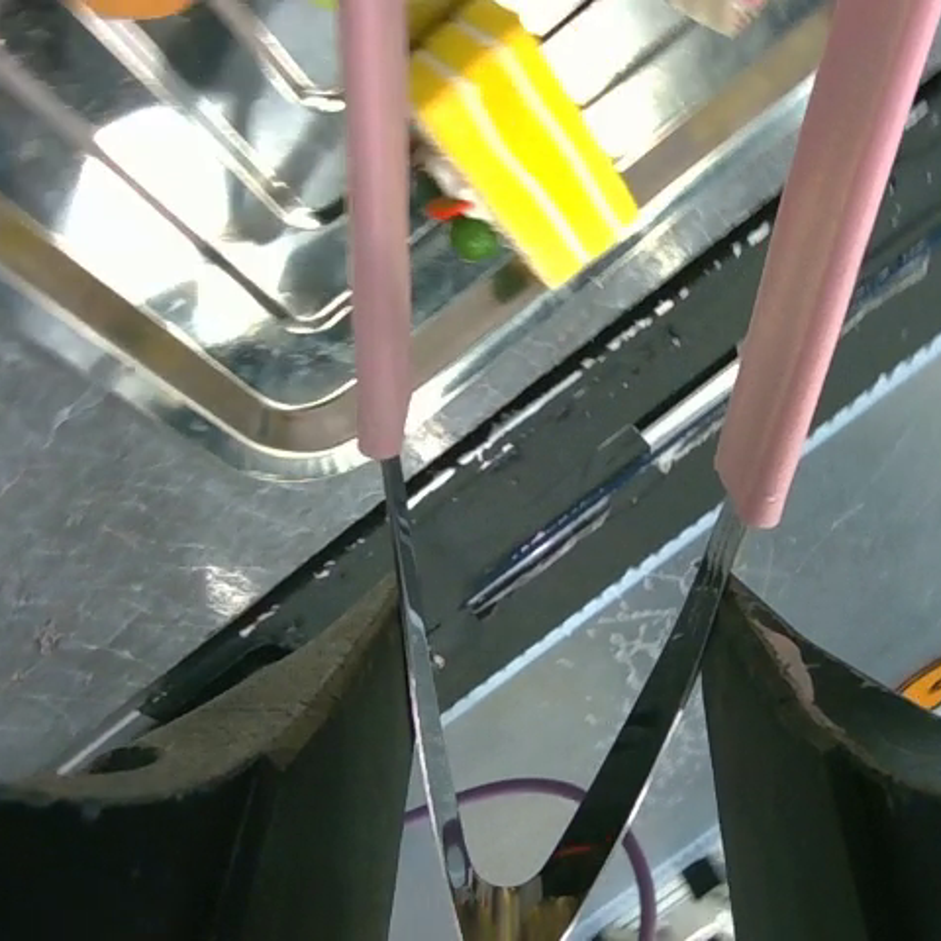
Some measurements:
how much left or right till im lined up with the yellow wedge cake near <498, 116>
Answer in cm. Centering the tool tip on the yellow wedge cake near <498, 116> calls for a sideways translation of 1.4 cm left.
Along the tool's pointing axis, how far past the tip is the yellow wedge cake near <498, 116> (cm)? The remaining forward travel before the fingers are even with the yellow wedge cake near <498, 116> is 10.9 cm.
